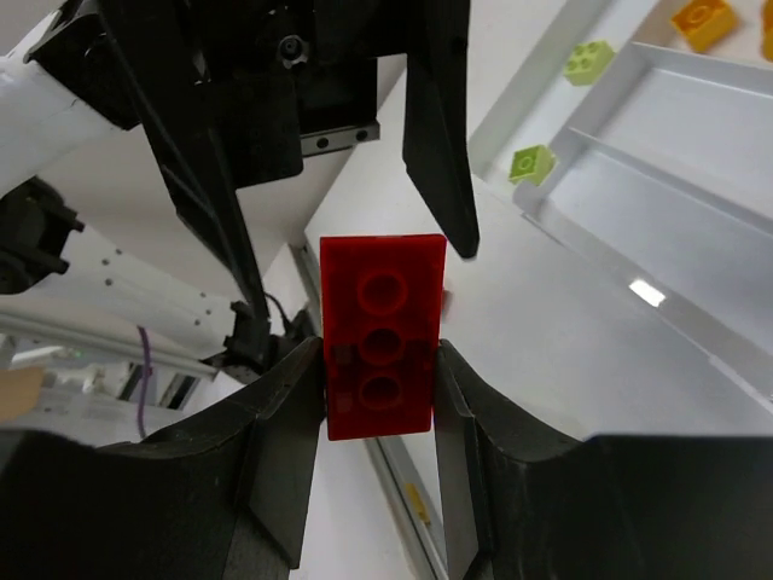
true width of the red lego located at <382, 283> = 1.2in
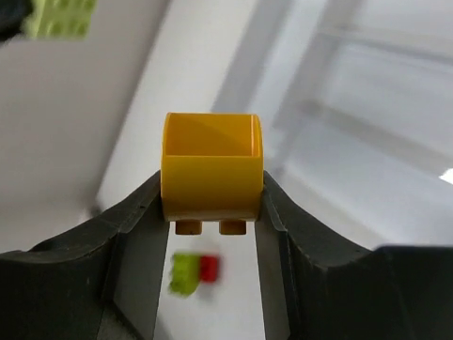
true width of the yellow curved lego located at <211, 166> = 1.2in
